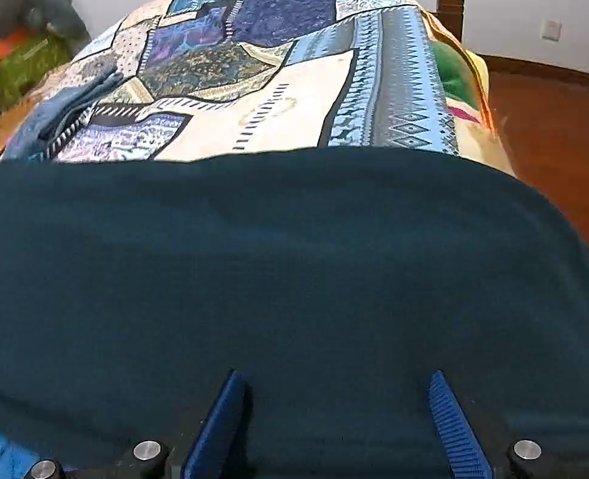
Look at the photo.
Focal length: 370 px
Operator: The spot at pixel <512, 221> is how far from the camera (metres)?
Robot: 0.165 metres.
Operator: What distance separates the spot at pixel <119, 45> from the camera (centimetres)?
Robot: 70.2 centimetres.
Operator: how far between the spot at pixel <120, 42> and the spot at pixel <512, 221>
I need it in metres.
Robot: 0.862 metres.
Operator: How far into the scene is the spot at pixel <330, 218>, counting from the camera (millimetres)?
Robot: 172 millimetres.
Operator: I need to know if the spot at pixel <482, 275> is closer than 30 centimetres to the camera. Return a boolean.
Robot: True
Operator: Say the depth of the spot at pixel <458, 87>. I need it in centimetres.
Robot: 31.7 centimetres.
